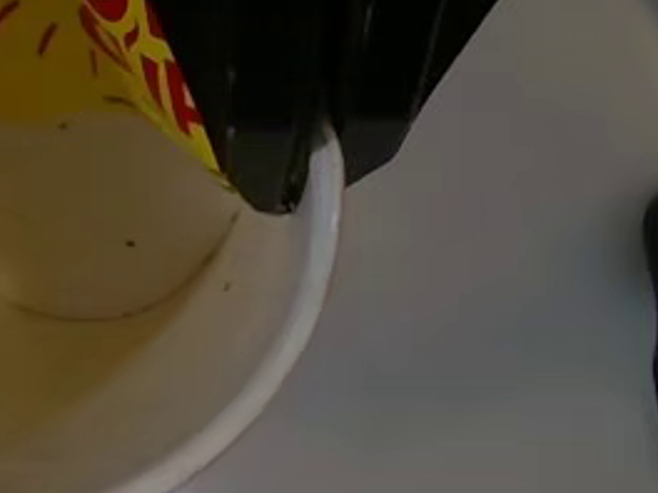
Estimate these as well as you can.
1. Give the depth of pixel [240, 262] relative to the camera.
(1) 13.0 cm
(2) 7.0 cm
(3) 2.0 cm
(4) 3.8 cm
(1)
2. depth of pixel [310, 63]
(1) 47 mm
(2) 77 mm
(2)
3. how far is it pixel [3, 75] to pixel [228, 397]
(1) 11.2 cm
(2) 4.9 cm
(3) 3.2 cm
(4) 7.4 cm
(4)
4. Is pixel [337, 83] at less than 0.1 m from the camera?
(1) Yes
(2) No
(1)
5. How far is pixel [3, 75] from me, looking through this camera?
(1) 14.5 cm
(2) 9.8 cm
(1)
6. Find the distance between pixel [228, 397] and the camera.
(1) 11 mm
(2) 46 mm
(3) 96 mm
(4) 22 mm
(3)
